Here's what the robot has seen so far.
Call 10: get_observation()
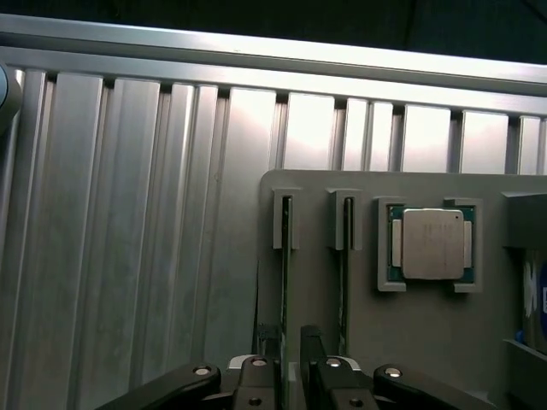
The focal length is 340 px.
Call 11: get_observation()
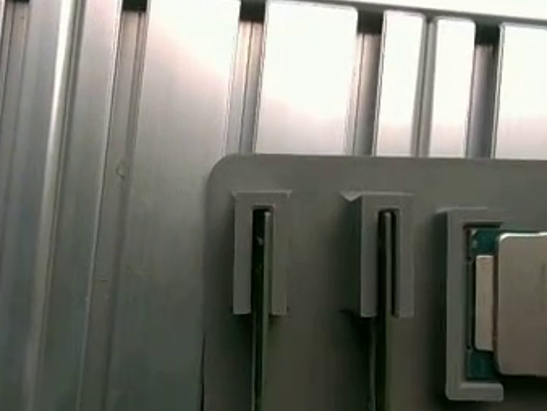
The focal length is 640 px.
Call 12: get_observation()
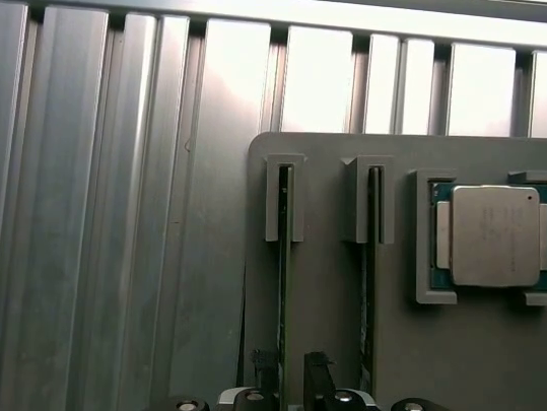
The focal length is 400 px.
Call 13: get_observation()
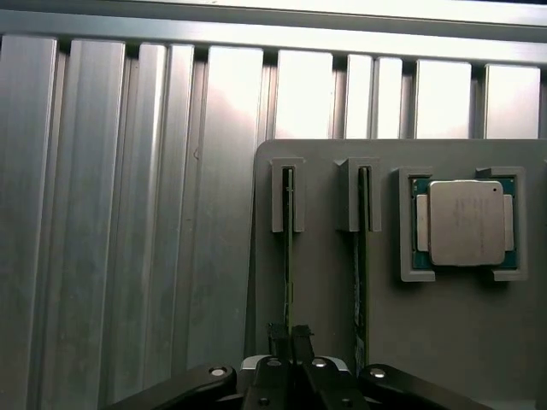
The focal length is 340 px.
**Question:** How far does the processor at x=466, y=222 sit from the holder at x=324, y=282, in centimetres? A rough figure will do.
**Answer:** 8

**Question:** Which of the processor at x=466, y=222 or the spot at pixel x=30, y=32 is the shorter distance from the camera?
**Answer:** processor at x=466, y=222

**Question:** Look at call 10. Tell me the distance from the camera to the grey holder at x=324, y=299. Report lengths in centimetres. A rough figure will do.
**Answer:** 22

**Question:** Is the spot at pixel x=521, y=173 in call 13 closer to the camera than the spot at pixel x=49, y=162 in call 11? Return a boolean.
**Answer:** True

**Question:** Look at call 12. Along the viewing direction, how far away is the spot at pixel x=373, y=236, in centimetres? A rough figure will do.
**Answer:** 16

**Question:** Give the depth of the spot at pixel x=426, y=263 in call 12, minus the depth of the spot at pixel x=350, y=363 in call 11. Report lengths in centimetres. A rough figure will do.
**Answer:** -3

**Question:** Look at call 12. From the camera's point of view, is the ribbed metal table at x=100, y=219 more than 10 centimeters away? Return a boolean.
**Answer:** True

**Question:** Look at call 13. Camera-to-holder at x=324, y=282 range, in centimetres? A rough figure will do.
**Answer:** 18

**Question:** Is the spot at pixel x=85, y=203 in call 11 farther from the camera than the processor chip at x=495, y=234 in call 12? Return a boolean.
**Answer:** True

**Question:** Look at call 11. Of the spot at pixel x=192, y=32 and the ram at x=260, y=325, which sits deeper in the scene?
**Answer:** spot at pixel x=192, y=32

